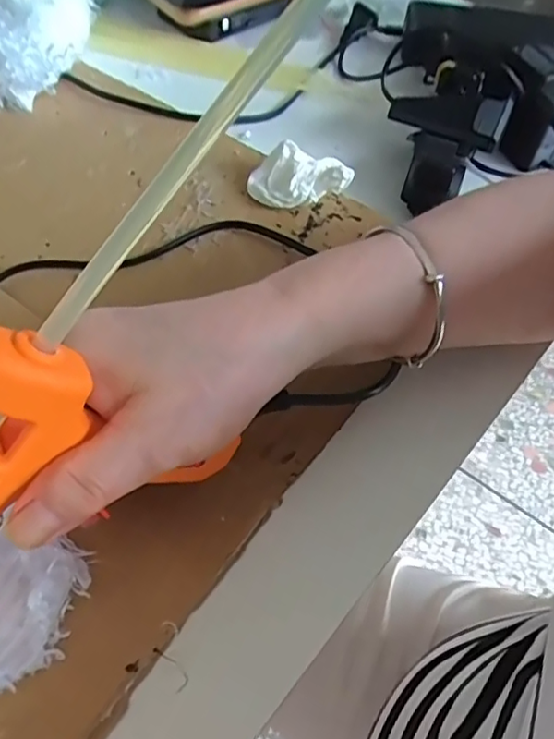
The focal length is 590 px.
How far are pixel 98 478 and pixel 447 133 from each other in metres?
0.318

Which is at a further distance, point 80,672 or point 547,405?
point 547,405

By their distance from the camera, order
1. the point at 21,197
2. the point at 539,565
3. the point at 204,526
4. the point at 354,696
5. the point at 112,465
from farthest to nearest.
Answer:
the point at 539,565
the point at 354,696
the point at 21,197
the point at 204,526
the point at 112,465

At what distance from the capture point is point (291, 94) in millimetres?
460

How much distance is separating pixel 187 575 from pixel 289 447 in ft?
0.238

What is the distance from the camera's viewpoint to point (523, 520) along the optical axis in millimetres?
1086

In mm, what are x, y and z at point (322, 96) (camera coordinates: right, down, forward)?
(36, -213, 458)

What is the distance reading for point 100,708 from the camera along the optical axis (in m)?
0.214

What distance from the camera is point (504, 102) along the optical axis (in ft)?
1.218

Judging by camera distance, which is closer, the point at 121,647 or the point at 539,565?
the point at 121,647

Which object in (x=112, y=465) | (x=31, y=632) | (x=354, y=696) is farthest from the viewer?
(x=354, y=696)

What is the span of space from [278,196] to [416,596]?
0.986ft

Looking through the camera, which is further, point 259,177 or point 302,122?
point 302,122

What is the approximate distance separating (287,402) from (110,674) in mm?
123

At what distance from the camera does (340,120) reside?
44.9 centimetres

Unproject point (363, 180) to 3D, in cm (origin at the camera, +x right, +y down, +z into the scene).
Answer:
(6.4, -14.1, 43.8)

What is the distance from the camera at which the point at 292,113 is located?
447 mm

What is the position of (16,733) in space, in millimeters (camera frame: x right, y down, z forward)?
(-91, 127, 205)

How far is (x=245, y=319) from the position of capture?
0.207m

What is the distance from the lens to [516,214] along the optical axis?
25.7cm

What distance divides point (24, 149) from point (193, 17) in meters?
0.177

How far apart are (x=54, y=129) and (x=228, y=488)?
305mm

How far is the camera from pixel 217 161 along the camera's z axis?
0.396 meters
